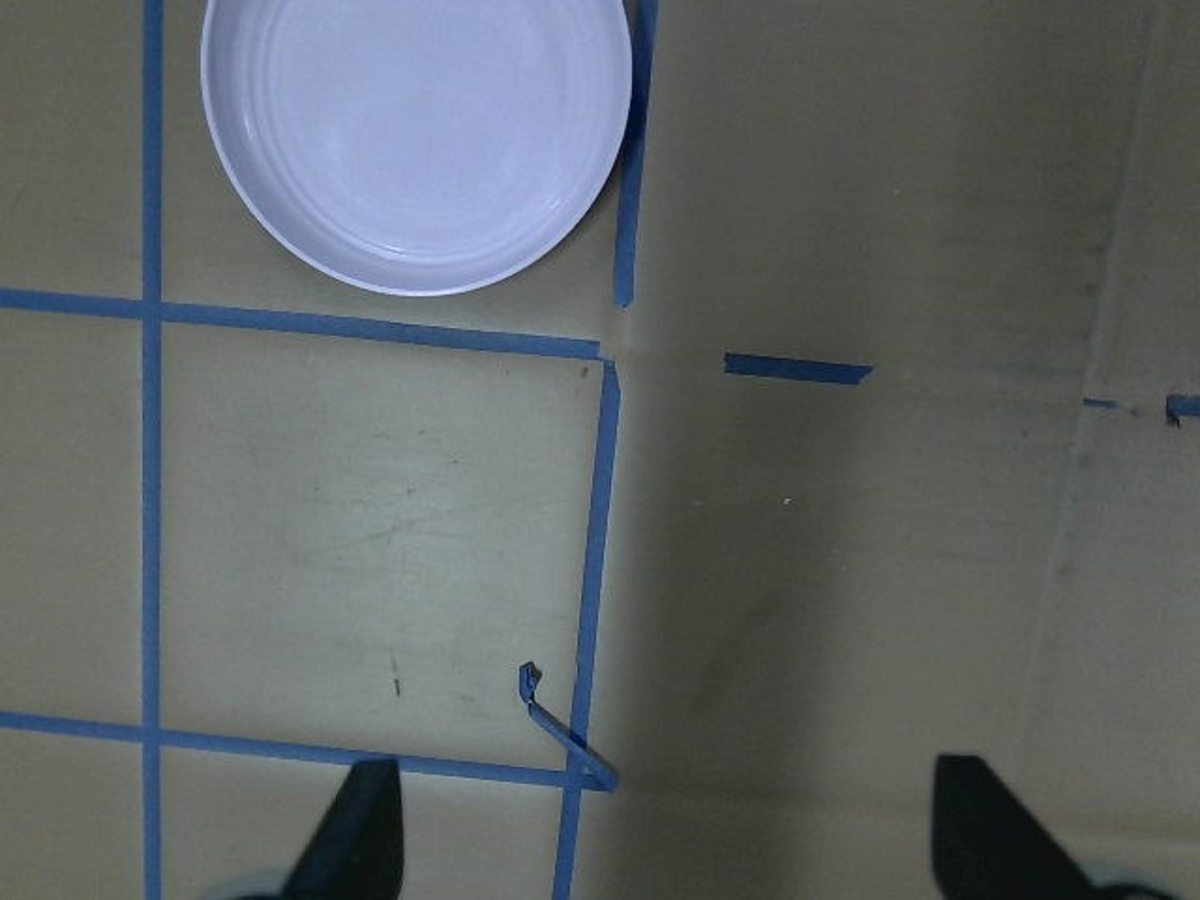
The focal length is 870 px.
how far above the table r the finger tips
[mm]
I'd estimate 297 millimeters.
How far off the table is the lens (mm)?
The camera is at 444 millimeters.
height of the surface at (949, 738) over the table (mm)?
Its height is 0 millimeters.
